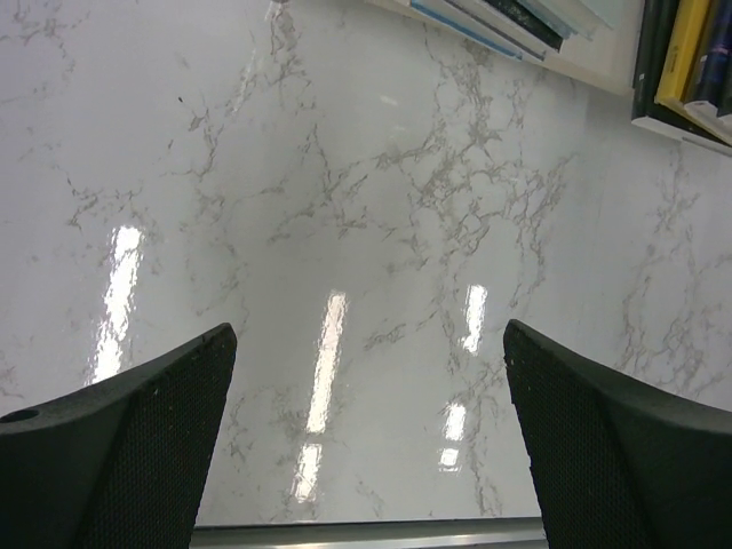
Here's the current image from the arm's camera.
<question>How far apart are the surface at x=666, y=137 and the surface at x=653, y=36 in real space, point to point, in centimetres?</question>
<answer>15.5 cm</answer>
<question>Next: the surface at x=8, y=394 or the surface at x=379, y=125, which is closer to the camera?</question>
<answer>the surface at x=8, y=394</answer>
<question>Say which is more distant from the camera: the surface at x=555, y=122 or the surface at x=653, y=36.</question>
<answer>the surface at x=555, y=122</answer>
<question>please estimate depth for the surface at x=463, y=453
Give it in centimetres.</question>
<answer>39.3 cm</answer>
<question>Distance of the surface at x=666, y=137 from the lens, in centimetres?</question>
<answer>45.9 cm</answer>
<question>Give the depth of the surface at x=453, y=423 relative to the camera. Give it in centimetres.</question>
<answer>38.7 cm</answer>
